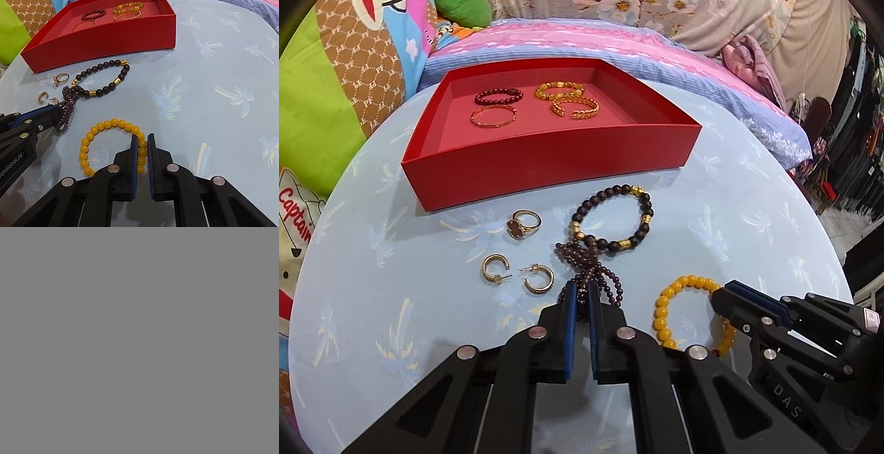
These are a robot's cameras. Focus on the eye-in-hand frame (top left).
> Where along the depth axis is pixel (82, 105), counting from the camera?
160 mm.
> What's the depth to pixel (144, 29)?
158 mm.
> Pixel (126, 220) closer than 40 mm to the lens? Write 1 for yes and 0 for no.
0
> Estimate the distance between the camera and pixel (78, 70).
193 mm.
> Depth estimate for pixel (234, 122), please.
124 mm.
> Hey, which is nearer the camera, pixel (211, 31) or pixel (174, 16)?
Pixel (174, 16).
